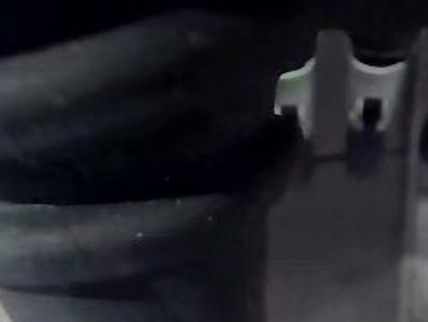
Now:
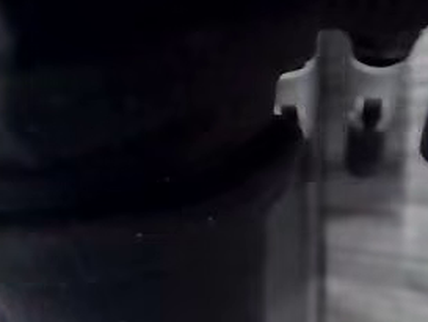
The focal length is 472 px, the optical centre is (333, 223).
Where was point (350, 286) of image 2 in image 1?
out of view
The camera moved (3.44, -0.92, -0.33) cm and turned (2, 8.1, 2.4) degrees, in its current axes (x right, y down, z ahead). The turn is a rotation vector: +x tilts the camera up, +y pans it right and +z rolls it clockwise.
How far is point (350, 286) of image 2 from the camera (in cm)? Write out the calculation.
In image 1: out of view, so can't triangulate
Depth ≈ 75.2 cm
